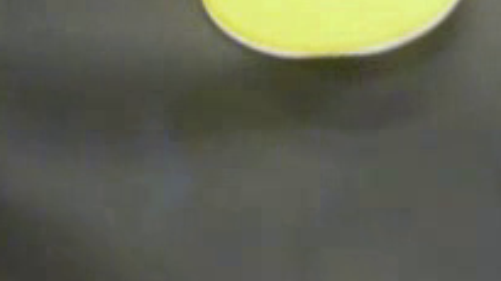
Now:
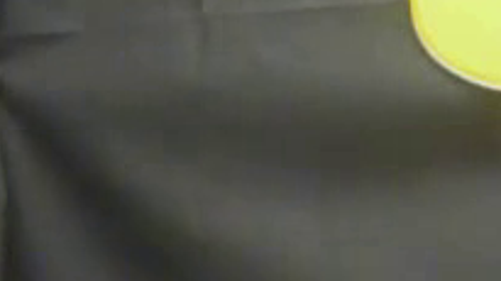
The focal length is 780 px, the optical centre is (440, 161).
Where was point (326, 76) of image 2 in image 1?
[121, 42]
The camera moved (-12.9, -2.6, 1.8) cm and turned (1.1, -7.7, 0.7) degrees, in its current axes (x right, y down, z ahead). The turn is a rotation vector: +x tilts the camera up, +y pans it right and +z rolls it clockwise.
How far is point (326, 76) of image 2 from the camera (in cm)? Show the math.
Match in image 1: (121, 42)
Lens distortion: too large to triangulate
Depth by eye ≈ 83.7 cm
